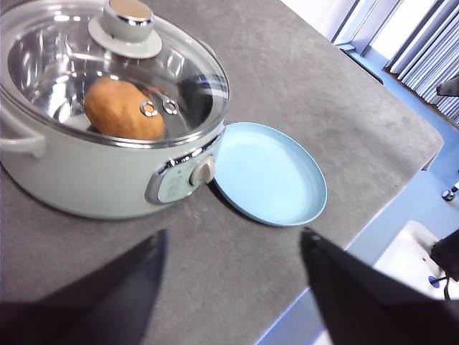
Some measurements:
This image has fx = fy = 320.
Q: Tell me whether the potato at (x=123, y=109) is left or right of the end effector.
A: left
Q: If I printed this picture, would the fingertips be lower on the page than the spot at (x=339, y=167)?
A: yes
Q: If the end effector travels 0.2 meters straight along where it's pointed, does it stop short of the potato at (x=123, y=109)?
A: yes
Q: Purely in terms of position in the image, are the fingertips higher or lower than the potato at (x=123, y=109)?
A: lower
